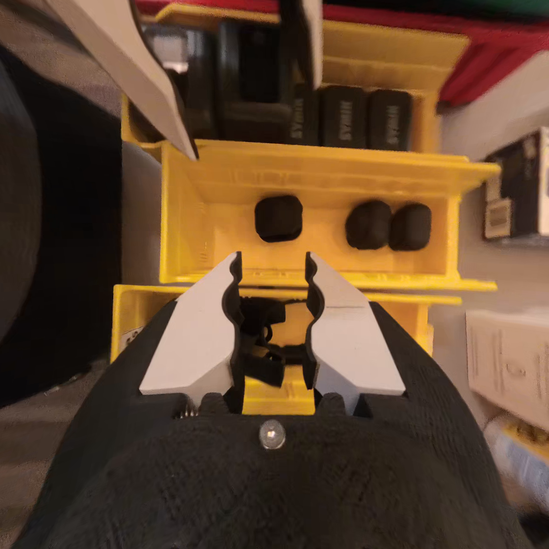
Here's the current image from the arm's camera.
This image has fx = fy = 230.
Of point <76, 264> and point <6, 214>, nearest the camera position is point <6, 214>.
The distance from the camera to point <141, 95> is 0.08 m.
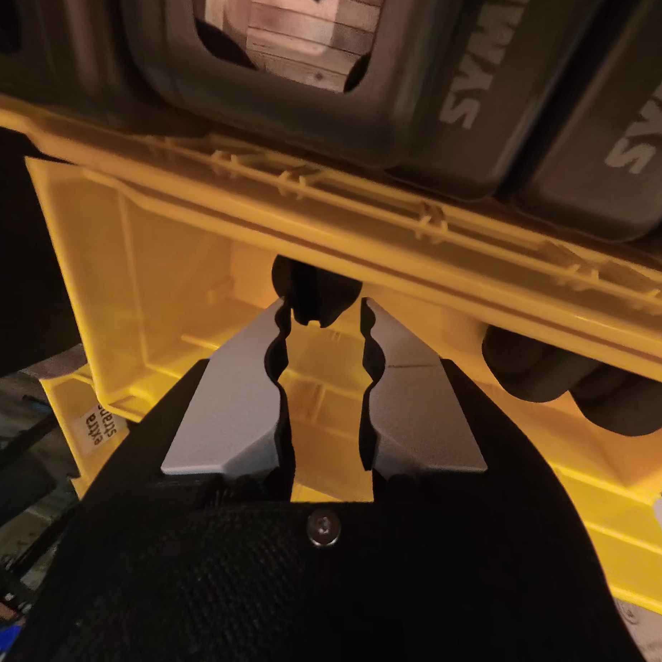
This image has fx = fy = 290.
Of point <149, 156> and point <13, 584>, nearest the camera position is point <149, 156>.
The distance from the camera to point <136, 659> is 0.04 m.
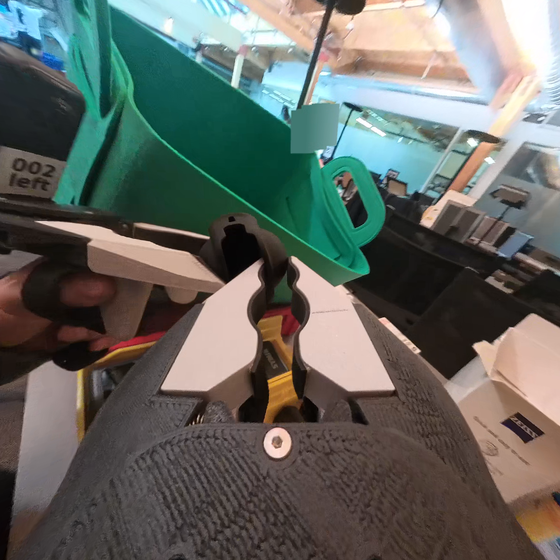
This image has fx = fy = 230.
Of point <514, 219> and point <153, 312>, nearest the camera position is point <153, 312>.
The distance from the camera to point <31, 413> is 0.28 m.
